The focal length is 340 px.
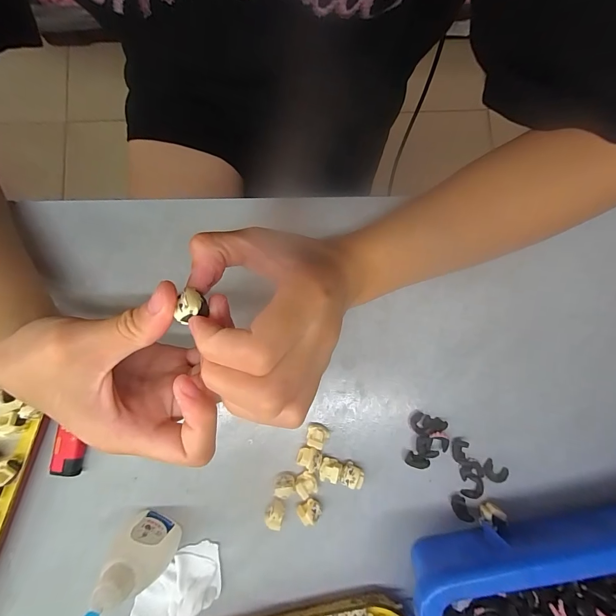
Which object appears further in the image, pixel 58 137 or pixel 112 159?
pixel 112 159

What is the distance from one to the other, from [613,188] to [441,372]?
0.523ft

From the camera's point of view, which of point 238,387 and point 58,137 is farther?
point 58,137

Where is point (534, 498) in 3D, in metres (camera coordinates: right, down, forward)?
(0.157, 0.132, 0.232)

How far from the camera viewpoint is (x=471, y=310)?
25.2cm

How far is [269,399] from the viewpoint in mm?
129

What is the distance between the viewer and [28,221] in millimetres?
254

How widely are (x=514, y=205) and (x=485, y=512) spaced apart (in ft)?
0.670

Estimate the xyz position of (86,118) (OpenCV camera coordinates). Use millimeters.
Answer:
(-721, -615, 1091)

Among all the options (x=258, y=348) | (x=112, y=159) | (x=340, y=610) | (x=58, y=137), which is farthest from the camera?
(x=112, y=159)

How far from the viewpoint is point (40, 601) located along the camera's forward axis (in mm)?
225

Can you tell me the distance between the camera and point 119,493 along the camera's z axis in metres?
0.236

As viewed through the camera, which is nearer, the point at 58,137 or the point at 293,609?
the point at 293,609

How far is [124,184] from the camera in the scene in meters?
1.158

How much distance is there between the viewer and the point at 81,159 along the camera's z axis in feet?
3.553

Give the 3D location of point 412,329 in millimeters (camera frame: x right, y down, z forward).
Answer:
(77, 16, 249)

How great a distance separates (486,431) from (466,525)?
0.064 m

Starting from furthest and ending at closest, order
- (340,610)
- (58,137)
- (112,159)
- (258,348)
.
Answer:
(112,159) > (58,137) > (340,610) > (258,348)

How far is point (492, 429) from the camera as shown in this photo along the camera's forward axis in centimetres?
24.2

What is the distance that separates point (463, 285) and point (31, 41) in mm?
419

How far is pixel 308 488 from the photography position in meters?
0.227

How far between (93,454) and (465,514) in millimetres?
264

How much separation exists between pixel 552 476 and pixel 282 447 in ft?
0.627
